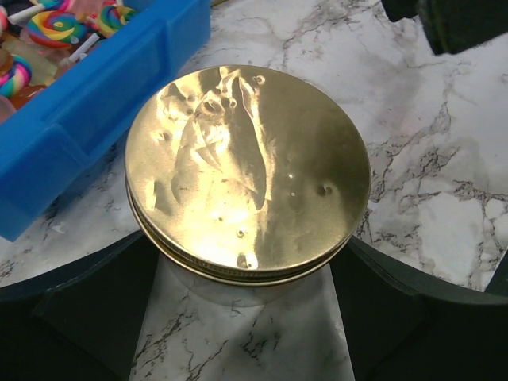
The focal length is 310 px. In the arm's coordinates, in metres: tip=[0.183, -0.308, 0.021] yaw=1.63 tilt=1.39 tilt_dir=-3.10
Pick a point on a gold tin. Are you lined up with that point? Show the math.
Gold tin: at (248, 170)
Spot straight below the gripper: (242, 233)
Error right in the image ≈ -0.003 m
Error up in the image ≈ -0.004 m
Image right, in the arm's axes = (cos(yaw), sin(yaw)) = (cos(1.63), sin(1.63)) = (-0.059, 0.998)
Image up, in the arm's axes = (-sin(yaw), cos(yaw)) = (-0.998, -0.059)
Move = error right × image right + error up × image up = -0.003 × (-0.059, 0.998) + (-0.004) × (-0.998, -0.059) = (0.004, -0.003) m
New position = tip + move = (0.183, -0.308) + (0.004, -0.003) = (0.187, -0.311) m
Length of the move = √(0.004² + (-0.003)²) = 0.005 m
Lined up (within 0.02 m)? 0.005 < 0.02, so yes
